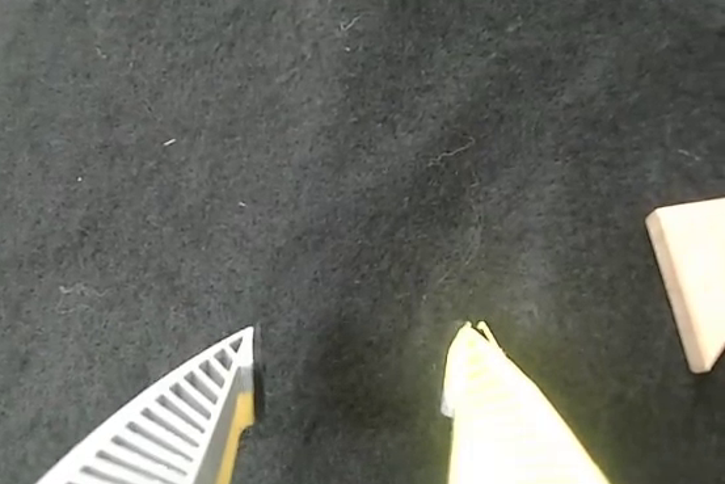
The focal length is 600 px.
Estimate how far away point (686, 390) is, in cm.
12.6
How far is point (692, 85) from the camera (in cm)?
13.8
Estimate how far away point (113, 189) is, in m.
0.15
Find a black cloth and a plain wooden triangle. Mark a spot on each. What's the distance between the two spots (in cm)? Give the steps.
Black cloth: at (279, 97), depth ≈ 15.2 cm
Plain wooden triangle: at (690, 281), depth ≈ 12.1 cm
Gap in the image plane ≈ 9.5 cm
Depth gap = 15.2 - 12.1 = 3.1 cm
Distance = sqrt(gap in the image plane^2 + depth gap^2) = sqrt(9.5^2 + 3.1^2) = 10.0 cm
